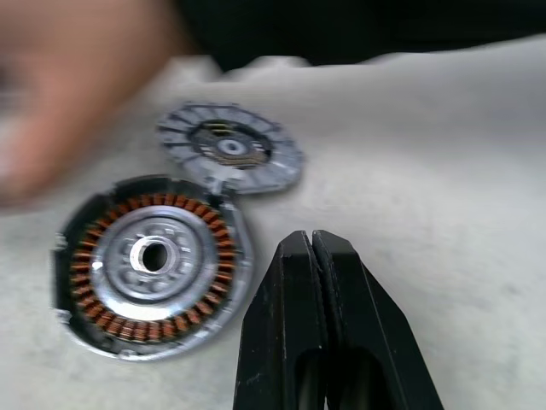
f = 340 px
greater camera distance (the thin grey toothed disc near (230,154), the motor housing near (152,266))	the thin grey toothed disc
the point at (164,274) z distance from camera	0.16m
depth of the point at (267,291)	0.07m
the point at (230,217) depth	0.17m
